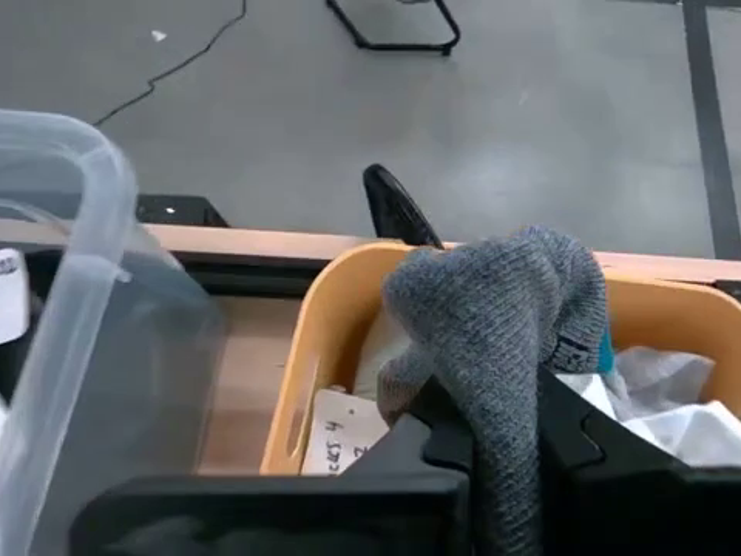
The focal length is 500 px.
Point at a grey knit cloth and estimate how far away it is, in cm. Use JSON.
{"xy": [497, 405], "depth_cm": 7.4}
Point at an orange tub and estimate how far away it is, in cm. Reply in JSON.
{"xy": [309, 340], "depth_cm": 22.0}
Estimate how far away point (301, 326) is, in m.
0.21
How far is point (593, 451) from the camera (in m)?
0.06
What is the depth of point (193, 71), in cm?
141.5
